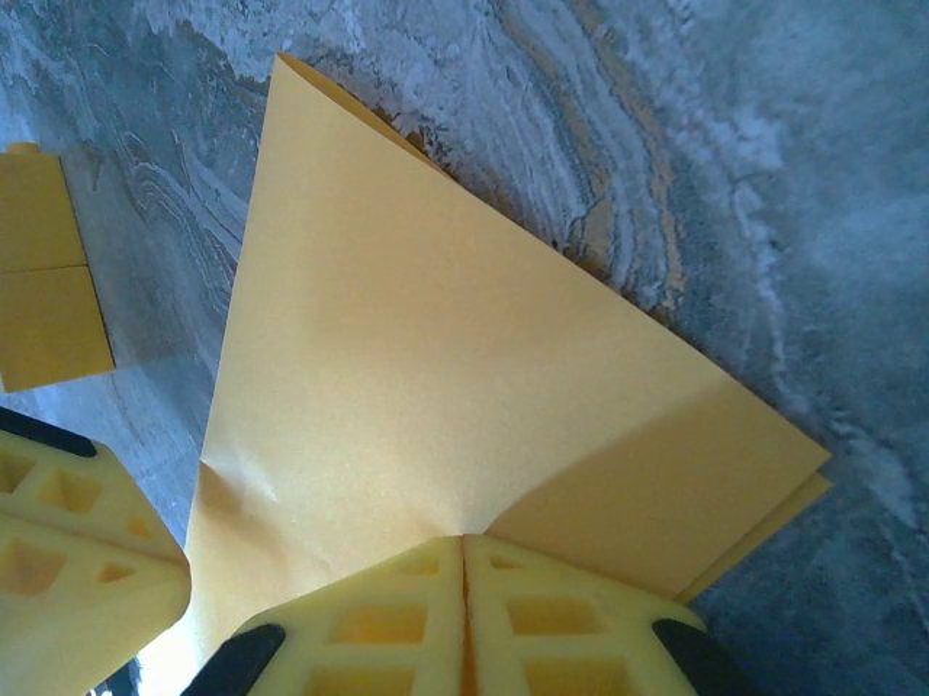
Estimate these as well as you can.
As viewed from the wrist camera, by how much is the paper @ [430, 377] above or below the gripper's line?
=> 30 mm up
In which lateral direction, left or right, does the block @ [52, 340] sit relative to the gripper?
=> left
Along the gripper's pointing direction, how far is the fingertip plane from the paper @ [430, 377]?
=> 8 mm
Exercise: find the lateral displacement from the fingertips to the paper @ [430, 377].
=> 7 mm left
The block @ [52, 340] is how far from the camera?
=> 197 mm
